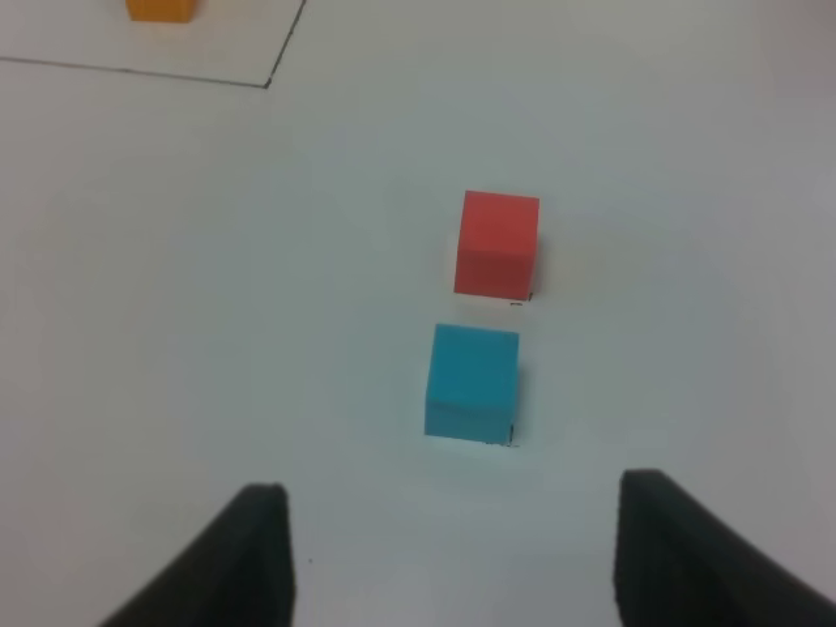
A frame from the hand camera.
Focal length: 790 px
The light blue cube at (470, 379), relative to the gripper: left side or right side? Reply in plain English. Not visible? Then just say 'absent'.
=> That's right.
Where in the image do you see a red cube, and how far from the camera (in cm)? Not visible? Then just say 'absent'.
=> (497, 241), 41.1 cm
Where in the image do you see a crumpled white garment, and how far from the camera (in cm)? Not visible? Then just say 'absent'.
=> absent
